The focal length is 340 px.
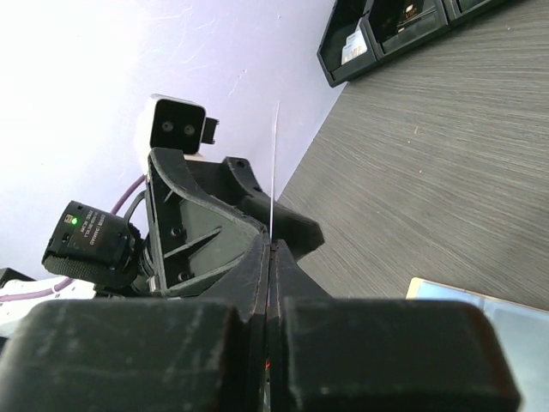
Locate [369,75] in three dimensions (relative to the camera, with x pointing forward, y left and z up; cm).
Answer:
(58.1, -16.3, 22.7)

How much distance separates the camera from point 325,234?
51.3 centimetres

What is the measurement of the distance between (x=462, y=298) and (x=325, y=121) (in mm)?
432

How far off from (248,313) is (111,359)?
40 millimetres

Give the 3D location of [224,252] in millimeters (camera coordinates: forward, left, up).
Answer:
(177, 27, -25)

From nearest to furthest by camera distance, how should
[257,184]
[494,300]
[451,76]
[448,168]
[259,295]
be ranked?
[259,295] < [257,184] < [494,300] < [448,168] < [451,76]

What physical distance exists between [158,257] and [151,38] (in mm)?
507

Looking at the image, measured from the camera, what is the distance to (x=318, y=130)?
2.156ft

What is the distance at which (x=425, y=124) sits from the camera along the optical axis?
1.402 feet

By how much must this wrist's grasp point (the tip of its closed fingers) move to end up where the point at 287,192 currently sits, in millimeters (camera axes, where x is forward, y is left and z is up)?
(513, -26, 43)

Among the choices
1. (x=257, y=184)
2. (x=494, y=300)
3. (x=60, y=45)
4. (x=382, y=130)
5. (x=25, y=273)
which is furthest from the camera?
(x=25, y=273)

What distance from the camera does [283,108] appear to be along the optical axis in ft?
2.27

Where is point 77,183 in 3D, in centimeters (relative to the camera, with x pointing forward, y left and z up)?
(62.4, 37.1, 4.2)

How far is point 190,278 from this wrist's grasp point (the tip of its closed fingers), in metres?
0.07

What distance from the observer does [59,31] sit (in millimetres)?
529

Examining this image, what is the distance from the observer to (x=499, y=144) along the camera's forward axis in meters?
0.33

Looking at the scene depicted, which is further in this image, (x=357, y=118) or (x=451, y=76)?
(x=357, y=118)

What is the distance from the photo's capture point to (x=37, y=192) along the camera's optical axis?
1.993ft

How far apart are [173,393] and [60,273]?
0.28 meters

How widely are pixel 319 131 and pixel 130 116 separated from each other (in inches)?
13.91

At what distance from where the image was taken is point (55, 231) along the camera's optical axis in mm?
250

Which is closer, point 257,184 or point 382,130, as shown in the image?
point 257,184

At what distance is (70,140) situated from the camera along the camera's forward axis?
593mm

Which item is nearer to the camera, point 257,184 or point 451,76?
point 257,184

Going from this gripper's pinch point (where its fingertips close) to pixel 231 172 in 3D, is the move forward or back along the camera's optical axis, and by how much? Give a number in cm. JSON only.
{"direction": "forward", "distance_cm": 10.3}

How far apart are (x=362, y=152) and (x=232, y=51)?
31.4 centimetres

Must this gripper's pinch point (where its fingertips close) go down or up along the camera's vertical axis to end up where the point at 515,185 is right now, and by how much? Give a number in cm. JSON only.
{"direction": "up", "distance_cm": 3.6}
